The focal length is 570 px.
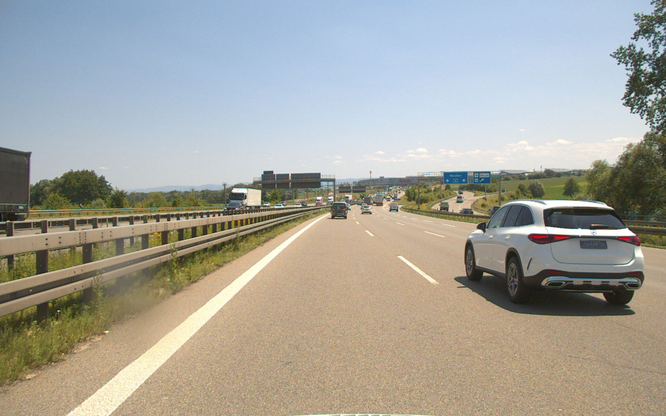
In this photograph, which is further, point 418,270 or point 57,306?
point 418,270

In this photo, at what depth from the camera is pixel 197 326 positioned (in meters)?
7.28

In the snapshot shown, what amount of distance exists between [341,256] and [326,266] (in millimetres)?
2911

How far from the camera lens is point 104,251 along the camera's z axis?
516 inches

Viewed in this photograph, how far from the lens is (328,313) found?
26.7 ft

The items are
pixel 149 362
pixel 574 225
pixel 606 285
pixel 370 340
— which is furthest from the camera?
pixel 574 225

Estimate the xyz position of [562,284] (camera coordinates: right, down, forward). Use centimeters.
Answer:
(300, 95, 742)

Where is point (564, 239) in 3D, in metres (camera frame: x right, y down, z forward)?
(3.10, 0.40, 7.59)

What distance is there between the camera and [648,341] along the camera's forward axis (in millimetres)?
6631

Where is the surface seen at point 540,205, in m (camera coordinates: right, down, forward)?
(3.34, -0.04, 9.12)

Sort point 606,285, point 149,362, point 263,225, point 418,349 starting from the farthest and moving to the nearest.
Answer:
point 263,225, point 606,285, point 418,349, point 149,362

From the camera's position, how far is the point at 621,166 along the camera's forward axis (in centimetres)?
6999

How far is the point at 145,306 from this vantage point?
27.3 feet

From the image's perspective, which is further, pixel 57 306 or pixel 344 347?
pixel 57 306

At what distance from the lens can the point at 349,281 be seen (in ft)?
38.2

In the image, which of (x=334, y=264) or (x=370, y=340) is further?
(x=334, y=264)

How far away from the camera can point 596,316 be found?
324 inches

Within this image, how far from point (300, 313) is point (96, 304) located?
3128 millimetres

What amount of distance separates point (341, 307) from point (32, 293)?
4.22 metres

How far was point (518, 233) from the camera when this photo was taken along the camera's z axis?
9.46m

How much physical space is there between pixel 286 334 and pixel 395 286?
4.58 m

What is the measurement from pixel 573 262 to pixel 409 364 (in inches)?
118

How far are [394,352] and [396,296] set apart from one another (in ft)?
12.8
